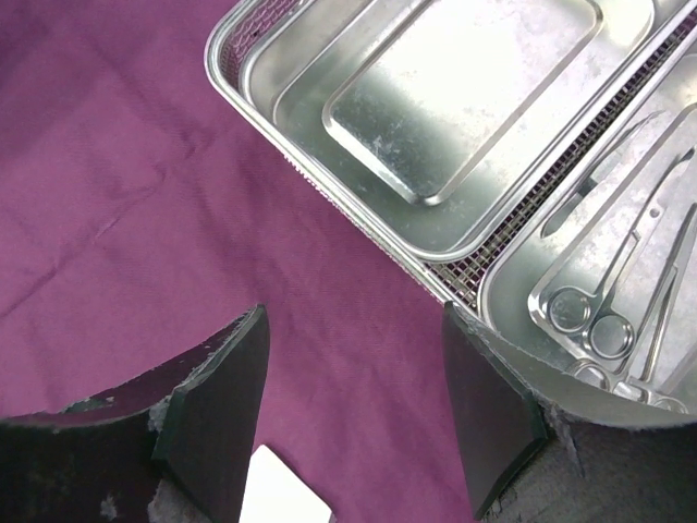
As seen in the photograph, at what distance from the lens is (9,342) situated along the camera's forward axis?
0.288m

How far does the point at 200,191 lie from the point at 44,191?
10.1 centimetres

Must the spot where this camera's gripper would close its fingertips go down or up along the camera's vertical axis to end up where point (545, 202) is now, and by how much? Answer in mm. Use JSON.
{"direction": "up", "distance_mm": 47}

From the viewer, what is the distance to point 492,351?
0.102m

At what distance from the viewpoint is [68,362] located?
0.285 metres

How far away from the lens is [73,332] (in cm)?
28.7

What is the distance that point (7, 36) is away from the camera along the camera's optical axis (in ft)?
1.040

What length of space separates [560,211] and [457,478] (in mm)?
165

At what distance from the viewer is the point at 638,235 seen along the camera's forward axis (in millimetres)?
267

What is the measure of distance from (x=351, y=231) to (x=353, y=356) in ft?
0.244

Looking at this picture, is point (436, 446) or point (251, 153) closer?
point (436, 446)

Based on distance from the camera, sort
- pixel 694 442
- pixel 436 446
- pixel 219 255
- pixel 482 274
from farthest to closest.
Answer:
pixel 219 255
pixel 436 446
pixel 482 274
pixel 694 442

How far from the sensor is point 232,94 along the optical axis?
0.230 meters

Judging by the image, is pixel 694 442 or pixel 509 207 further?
pixel 509 207

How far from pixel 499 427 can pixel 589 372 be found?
20.7 centimetres

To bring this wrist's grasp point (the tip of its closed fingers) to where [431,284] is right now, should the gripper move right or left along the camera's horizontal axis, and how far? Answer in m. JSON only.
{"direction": "right", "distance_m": 0.036}

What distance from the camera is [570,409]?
0.069 metres

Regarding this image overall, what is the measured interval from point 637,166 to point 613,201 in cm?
2.7

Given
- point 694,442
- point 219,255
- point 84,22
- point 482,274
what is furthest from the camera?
point 84,22

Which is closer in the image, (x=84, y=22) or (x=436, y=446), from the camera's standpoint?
(x=436, y=446)

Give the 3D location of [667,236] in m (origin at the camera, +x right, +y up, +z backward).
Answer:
(0.186, 0.014, -0.268)

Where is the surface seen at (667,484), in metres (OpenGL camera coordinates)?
(0.032, -0.022, -0.045)

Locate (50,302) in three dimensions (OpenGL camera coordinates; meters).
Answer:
(-0.182, -0.025, -0.290)

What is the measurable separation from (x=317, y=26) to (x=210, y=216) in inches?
5.06

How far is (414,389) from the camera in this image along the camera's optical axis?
27.1 cm

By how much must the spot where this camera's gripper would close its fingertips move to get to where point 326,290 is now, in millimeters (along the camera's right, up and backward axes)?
(-15, 0, -132)

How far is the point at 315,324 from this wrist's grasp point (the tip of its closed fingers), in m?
0.133
